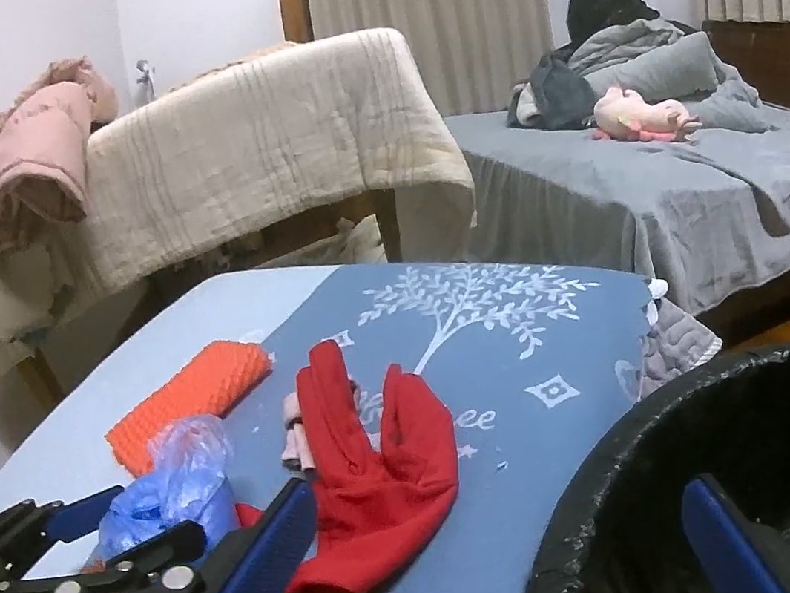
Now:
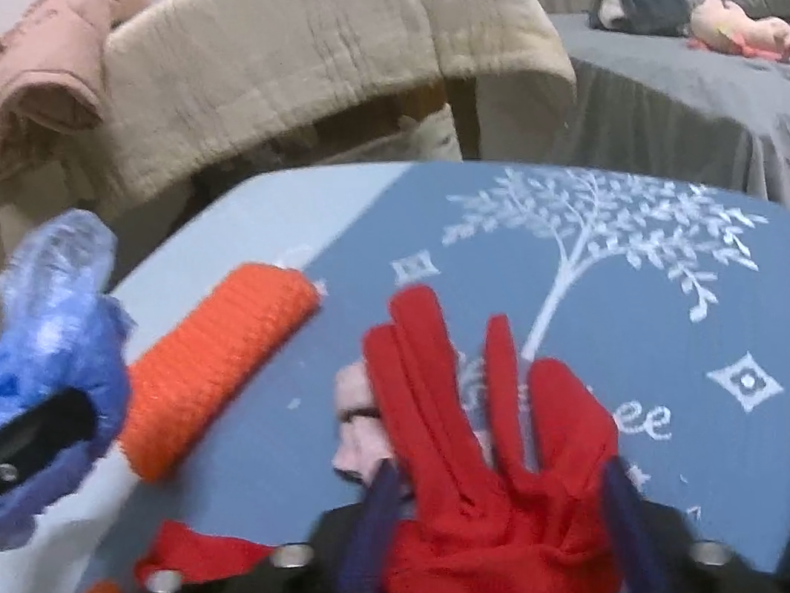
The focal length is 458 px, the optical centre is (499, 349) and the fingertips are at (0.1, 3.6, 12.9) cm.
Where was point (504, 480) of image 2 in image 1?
[381, 454]
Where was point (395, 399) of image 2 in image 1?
[316, 406]
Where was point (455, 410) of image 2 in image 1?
[347, 414]
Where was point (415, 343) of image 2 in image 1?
[321, 375]
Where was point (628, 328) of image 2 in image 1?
[476, 367]
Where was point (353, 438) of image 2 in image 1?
[294, 438]
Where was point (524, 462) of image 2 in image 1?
[395, 443]
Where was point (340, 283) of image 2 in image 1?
[286, 354]
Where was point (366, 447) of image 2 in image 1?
[300, 442]
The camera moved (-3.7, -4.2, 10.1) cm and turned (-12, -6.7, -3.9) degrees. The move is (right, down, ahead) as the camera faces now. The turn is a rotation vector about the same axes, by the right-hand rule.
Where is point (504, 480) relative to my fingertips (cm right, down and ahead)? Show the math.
Match in image 1: (381, 454)
Lens distortion: small
With the camera's turn undone = (381, 454) rotated by (12, 6.7, 3.9) degrees = (436, 349)
Disparity in y = 349 - 480 = -131 px
Pixels from centre = 349 - 349 = 0 px
Depth = (focal length · move down - pixels from centre · move ahead) / disparity = (458 · (-4.2) - 0 · 10.1) / (-131) = (-1923.6 - 0) / (-131) = -1923.6 / (-131) = 14.7 cm
Right of the camera = (x - centre x) · depth / focal length = (504 - 499) · 14.7 / 458 = 0.2 cm
Down from the camera = (y - centre y) · depth / focal length = (480 - 349) · 14.7 / 458 = 4.2 cm
Offset = (right, down, depth) - fingertips = (0.2, 4.2, 14.7) - (0.1, 3.6, 12.9) = (0.1, 0.6, 1.8) cm
Between the fingers? no
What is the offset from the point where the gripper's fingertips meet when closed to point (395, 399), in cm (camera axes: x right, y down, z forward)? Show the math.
Match in image 1: (316, 406)
Lens distortion: small
With the camera's turn undone = (316, 406) rotated by (12, 6.7, 3.9) degrees = (376, 299)
Disparity in y = 299 - 399 = -100 px
Pixels from centre = 299 - 349 = -50 px
Depth = (focal length · move down - pixels from centre · move ahead) / disparity = (458 · (-4.2) - (-50) · 10.1) / (-100) = (-1923.6 - (-505)) / (-100) = -1418.6 / (-100) = 14.2 cm
Right of the camera = (x - centre x) · depth / focal length = (395 - 499) · 14.2 / 458 = -3.2 cm
Down from the camera = (y - centre y) · depth / focal length = (399 - 349) · 14.2 / 458 = 1.6 cm
Offset = (right, down, depth) - fingertips = (-3.2, 1.6, 14.2) - (0.1, 3.6, 12.9) = (-3.3, -2.0, 1.3) cm
Between the fingers? no
